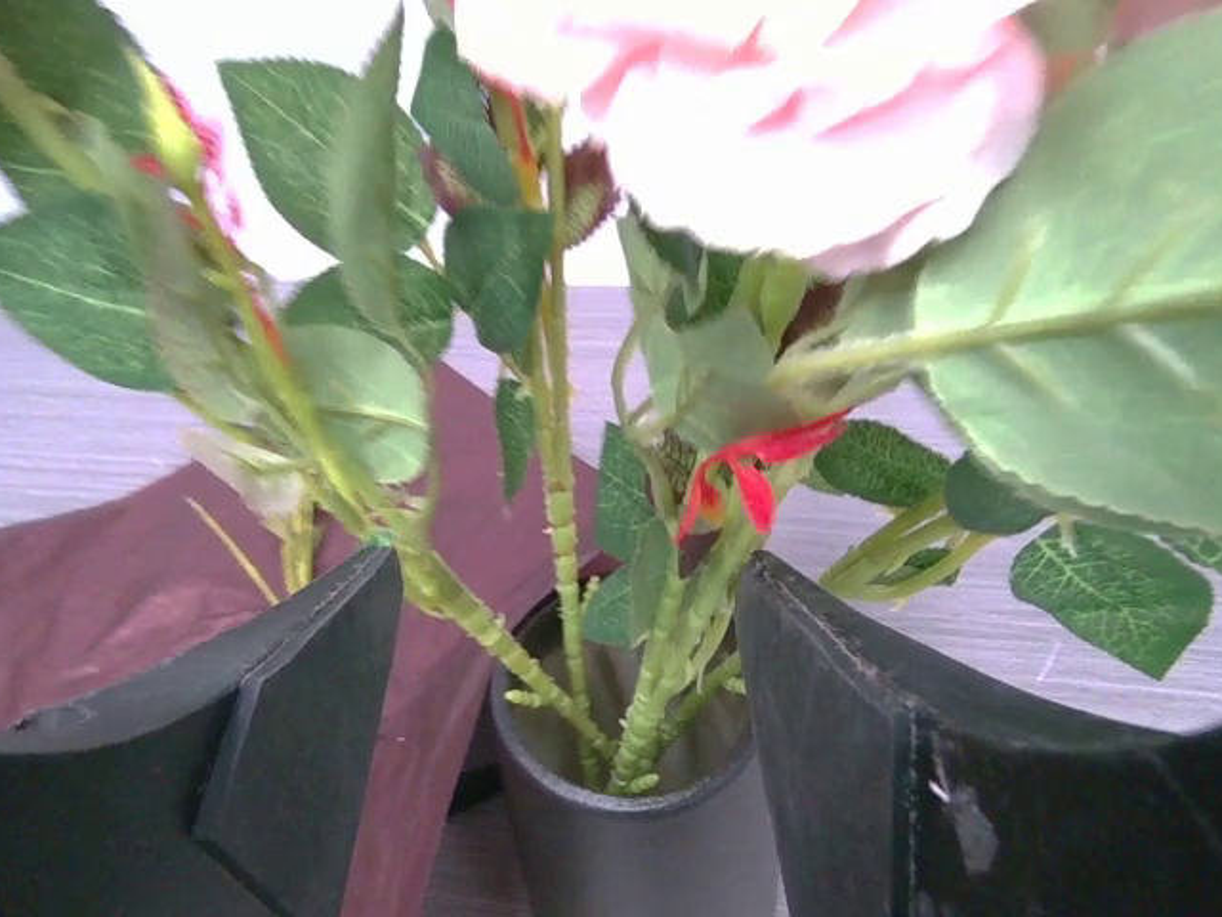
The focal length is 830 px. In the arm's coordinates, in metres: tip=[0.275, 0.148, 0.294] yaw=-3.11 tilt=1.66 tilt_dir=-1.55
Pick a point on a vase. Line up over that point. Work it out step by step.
Vase: pixel (663, 854)
Going straight down, the gripper lands at: (605, 752)
Error right in the image ≈ 0.011 m
Error up in the image ≈ -0.016 m
Image right, in the arm's axes = (cos(yaw), sin(yaw)) = (cos(-3.11), sin(-3.11)) = (-1.000, -0.032)
Image up, in the arm's axes = (-sin(yaw), cos(yaw)) = (0.032, -1.000)
Move = error right × image right + error up × image up = 0.011 × (-1.000, -0.032) + (-0.016) × (0.032, -1.000) = (-0.012, 0.016) m
Target = tip + move = (0.275, 0.148) + (-0.012, 0.016) = (0.263, 0.164) m
Distance to move = √((-0.012)² + 0.016²) = 0.02000 m
Lined up already (within 0.02 m)? 0.02000 ≥ 0.02, so no
